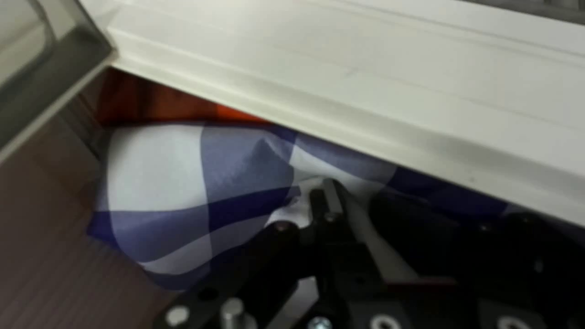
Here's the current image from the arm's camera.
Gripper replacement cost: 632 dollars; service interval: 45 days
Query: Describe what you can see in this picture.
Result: A crumpled piece of checked fabric in white and shades of blue lies beneath a pale, straight ledge, with something orange-red behind it. Dark gripper hardware with metal screws fills the lower part of the view. A brown surface shows at the lower left.
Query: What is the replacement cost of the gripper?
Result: The gripper replacement cost is 632 dollars.
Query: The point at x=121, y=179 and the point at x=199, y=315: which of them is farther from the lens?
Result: Probably the point at x=121, y=179.
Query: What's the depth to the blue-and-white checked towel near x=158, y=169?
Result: Somewhere near 167 mm.
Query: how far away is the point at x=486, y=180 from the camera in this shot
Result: Roughly 100 mm from the viewpoint.
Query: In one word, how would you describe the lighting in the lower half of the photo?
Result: Dim
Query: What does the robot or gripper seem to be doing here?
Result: Handling a piece of fabric
